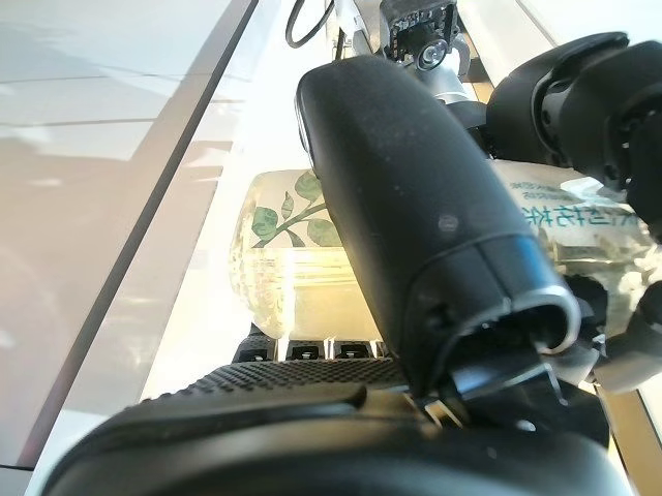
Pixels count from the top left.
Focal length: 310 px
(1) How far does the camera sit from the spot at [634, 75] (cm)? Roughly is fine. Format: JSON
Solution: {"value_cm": 7}
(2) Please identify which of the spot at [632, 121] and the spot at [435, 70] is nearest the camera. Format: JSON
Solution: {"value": "spot at [632, 121]"}
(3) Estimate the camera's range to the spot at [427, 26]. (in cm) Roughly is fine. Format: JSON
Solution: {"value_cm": 16}
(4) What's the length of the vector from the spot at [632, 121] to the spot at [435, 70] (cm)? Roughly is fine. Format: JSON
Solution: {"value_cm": 13}
